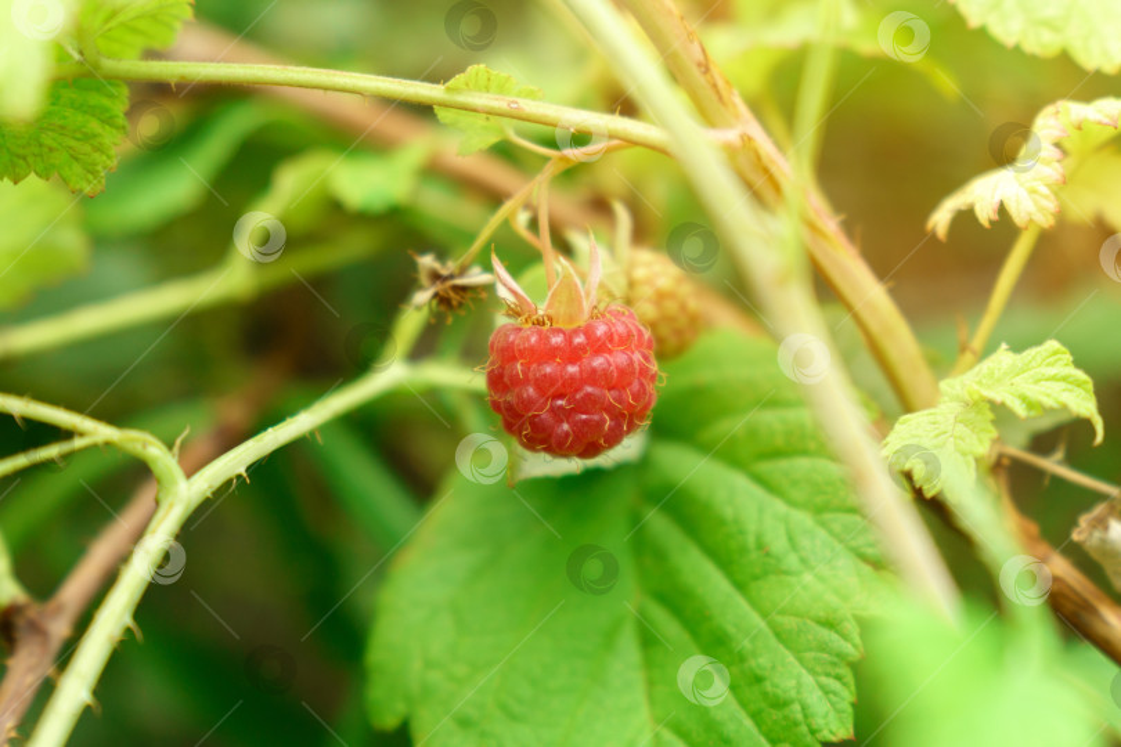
The camera's distance to the unripe yellow raspberry at column 663, row 300 comes out to 155 mm.
The distance of the surface at column 681, row 414 from the thin green stalk at column 381, row 90 is about 67 mm.
From the viewpoint of this photo, the thin green stalk at column 381, row 90 is 115 mm away.
The green leaf at column 972, row 412 is at a depth of 121 mm.
